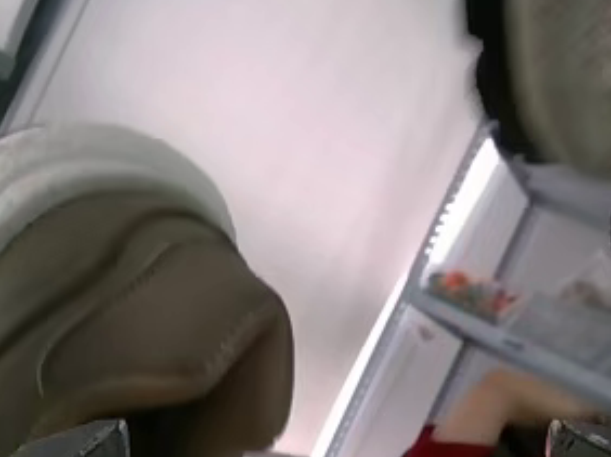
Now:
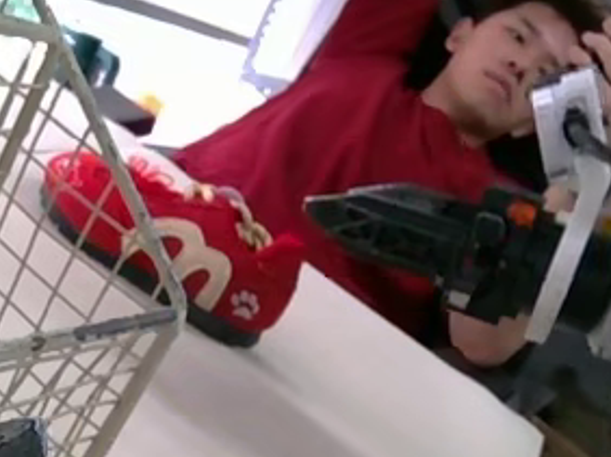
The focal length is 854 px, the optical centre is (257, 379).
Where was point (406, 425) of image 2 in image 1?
out of view
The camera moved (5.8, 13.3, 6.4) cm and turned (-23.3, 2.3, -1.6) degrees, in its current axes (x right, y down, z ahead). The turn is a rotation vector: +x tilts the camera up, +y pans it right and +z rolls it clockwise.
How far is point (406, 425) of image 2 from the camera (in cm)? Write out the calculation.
In image 1: out of view, so can't triangulate
Depth ≈ 52.7 cm
